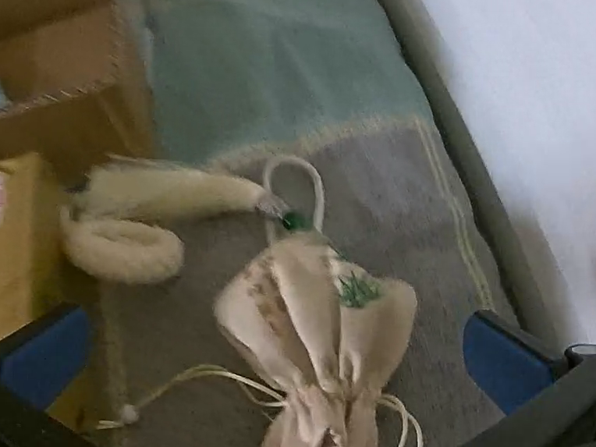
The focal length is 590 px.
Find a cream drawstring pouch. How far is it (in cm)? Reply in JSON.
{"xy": [318, 327], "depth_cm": 17.5}
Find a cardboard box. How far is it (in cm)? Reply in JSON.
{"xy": [45, 3], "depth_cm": 31.9}
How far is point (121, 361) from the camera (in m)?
0.215
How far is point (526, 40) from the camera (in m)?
0.196
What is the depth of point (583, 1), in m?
0.153
